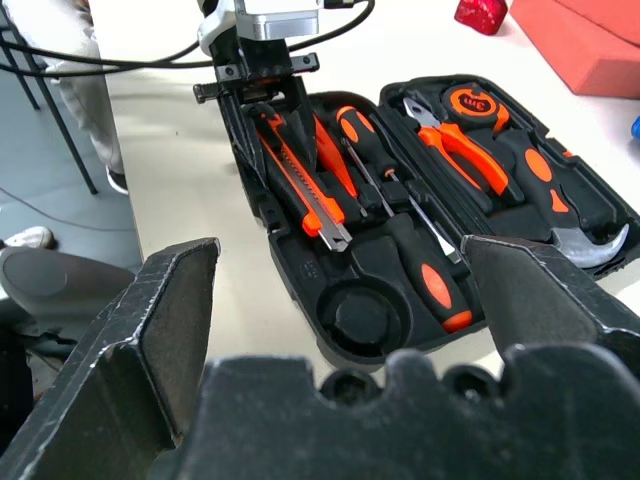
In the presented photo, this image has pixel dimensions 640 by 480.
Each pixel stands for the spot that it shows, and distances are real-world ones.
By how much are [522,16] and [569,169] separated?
33.7 centimetres

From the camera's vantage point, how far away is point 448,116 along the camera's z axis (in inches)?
14.51

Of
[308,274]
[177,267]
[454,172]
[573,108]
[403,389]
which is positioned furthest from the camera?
[573,108]

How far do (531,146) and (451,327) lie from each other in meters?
0.199

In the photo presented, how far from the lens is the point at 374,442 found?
0.041 m

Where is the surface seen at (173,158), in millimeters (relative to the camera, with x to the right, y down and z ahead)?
(-117, -63, 319)

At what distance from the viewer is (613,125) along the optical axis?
43.1 centimetres

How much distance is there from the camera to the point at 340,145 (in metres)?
0.337

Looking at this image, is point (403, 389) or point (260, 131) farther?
point (260, 131)

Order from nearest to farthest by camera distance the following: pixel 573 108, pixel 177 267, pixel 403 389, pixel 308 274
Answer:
pixel 403 389 < pixel 177 267 < pixel 308 274 < pixel 573 108

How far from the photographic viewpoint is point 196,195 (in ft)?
0.977

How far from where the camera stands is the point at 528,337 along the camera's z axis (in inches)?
2.94

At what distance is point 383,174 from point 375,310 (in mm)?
123

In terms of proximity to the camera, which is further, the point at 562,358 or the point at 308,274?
the point at 308,274

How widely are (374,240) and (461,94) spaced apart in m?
0.206

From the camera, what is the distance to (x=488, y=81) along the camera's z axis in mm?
399

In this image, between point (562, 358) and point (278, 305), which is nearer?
point (562, 358)

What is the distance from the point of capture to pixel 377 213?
0.953 feet

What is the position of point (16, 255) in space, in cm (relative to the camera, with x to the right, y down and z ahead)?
(-29.6, 1.9, 38.2)

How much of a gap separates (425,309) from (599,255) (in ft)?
0.477

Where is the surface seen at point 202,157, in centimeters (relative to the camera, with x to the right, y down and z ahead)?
(-9.5, -6.4, 32.3)

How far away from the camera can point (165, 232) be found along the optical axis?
0.900ft

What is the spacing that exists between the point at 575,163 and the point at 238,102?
282 millimetres
